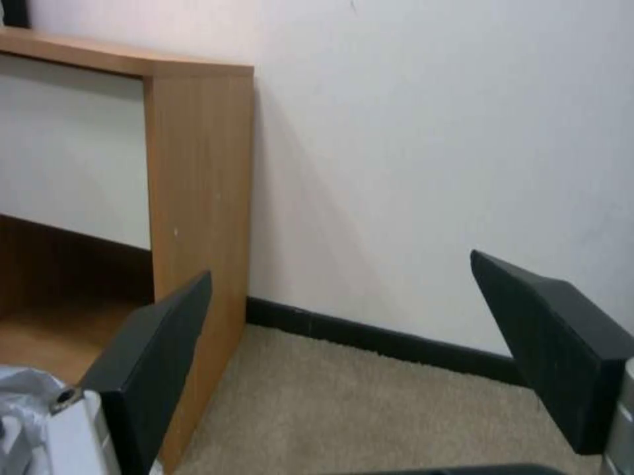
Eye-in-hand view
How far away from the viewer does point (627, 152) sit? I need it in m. 0.572 m
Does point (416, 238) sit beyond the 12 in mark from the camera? yes
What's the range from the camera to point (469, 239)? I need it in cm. 65.8 cm
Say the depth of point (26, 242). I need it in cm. 59.7 cm
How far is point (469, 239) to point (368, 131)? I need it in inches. 10.5 in
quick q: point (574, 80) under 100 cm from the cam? yes
